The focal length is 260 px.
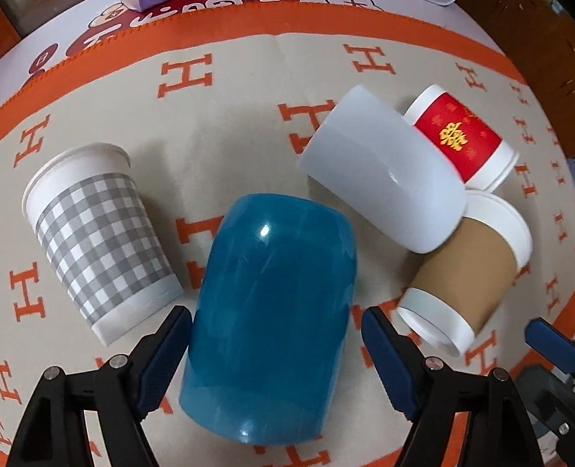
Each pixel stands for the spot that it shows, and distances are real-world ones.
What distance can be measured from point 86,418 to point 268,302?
0.586 ft

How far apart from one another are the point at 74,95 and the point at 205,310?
247 mm

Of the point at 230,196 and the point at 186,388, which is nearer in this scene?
the point at 186,388

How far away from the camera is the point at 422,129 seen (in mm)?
145

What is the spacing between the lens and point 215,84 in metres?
0.173

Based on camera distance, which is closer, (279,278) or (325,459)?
(279,278)

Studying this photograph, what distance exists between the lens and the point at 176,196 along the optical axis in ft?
0.496

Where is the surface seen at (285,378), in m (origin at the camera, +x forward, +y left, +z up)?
(0.086, 0.000, -0.055)

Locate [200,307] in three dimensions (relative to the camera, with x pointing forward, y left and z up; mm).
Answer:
(98, 35, -30)

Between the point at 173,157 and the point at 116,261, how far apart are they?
90mm

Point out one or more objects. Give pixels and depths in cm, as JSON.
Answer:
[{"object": "blue cup", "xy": [271, 314], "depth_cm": 9.0}, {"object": "blanket", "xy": [232, 104], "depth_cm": 17.0}]

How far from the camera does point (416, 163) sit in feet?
0.391

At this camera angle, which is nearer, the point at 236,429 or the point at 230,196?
the point at 236,429

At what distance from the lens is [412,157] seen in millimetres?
119

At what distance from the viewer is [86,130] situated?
0.152 meters

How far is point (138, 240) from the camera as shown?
101 mm

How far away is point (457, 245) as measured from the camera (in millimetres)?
119

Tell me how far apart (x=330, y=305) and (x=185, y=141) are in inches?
5.53
